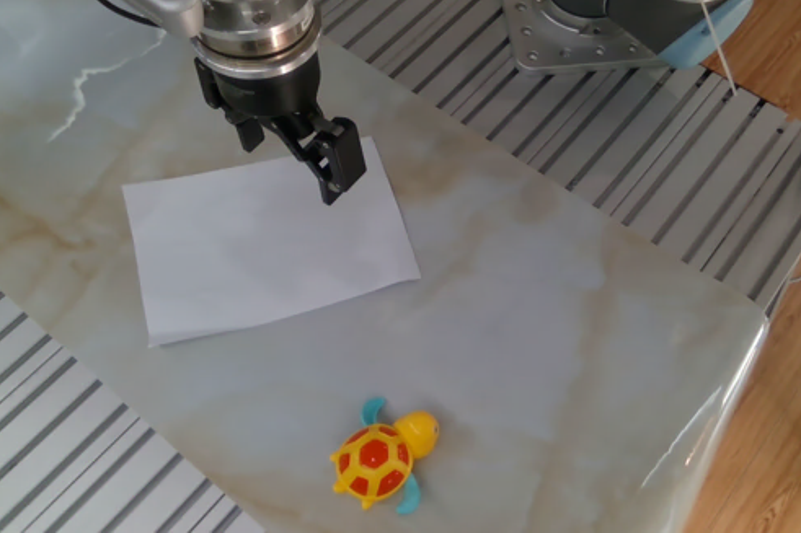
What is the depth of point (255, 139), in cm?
65.6
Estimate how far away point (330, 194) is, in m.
0.62
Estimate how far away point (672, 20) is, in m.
0.86
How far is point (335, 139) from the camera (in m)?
0.54
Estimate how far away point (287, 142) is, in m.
0.57
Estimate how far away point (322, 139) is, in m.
0.54
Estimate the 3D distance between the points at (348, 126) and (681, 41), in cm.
49.4
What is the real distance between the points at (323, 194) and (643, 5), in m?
0.48
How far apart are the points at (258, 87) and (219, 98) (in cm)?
12.3
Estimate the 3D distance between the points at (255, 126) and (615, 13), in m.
0.50
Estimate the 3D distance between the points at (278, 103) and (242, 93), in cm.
2.5
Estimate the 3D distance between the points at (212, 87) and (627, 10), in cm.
53.3
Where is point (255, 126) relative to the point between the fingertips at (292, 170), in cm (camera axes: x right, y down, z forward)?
-3.1, -3.7, -0.4
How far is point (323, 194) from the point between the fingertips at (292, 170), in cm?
5.0
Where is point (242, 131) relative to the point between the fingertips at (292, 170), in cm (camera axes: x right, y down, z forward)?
-4.0, -3.2, -1.5
